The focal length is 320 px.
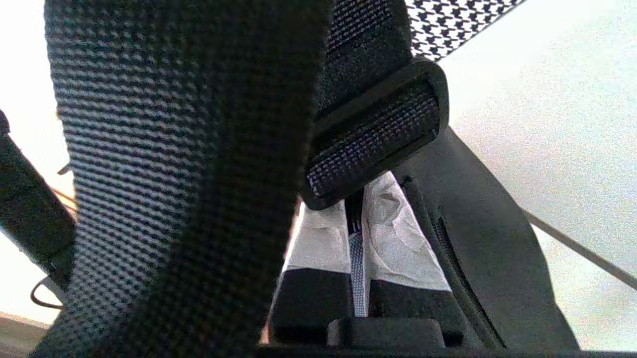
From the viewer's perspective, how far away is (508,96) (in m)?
0.348

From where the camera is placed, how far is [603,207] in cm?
24.7

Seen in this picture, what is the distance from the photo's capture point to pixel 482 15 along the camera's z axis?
13.34 inches

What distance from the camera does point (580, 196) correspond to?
0.260 meters

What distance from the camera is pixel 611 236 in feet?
0.769

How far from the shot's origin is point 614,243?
0.232 m

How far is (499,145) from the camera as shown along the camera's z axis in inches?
12.85
